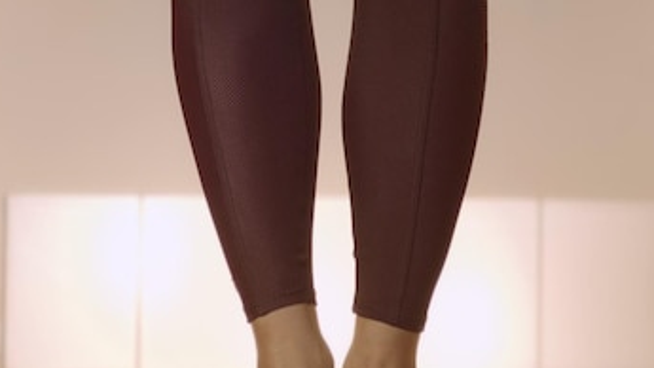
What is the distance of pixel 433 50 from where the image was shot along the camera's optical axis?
4.29 feet

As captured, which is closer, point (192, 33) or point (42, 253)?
point (192, 33)

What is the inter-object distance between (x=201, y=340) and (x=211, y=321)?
40 millimetres

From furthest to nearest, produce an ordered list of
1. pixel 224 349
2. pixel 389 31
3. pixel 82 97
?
pixel 82 97, pixel 224 349, pixel 389 31

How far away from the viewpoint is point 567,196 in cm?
382

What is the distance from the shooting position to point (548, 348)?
3.29 meters

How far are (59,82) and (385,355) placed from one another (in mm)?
2610

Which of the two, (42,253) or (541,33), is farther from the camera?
(541,33)

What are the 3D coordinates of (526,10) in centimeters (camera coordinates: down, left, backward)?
(-39, -45, -386)

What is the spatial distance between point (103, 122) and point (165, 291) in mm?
711

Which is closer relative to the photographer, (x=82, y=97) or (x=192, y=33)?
(x=192, y=33)

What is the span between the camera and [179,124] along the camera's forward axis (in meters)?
3.82

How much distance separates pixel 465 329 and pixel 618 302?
1.02 ft

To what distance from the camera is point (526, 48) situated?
3845mm

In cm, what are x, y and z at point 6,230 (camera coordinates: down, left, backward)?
(9, 61, -322)

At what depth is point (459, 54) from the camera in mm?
1316

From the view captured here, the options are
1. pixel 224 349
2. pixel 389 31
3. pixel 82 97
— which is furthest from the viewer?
pixel 82 97

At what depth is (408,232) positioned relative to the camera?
1318mm

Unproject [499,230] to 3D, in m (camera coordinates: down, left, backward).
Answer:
(0.09, -0.33, -3.26)

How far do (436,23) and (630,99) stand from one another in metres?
2.62

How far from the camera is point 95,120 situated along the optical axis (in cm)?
382

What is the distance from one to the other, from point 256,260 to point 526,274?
200 centimetres

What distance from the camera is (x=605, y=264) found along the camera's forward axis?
329 cm
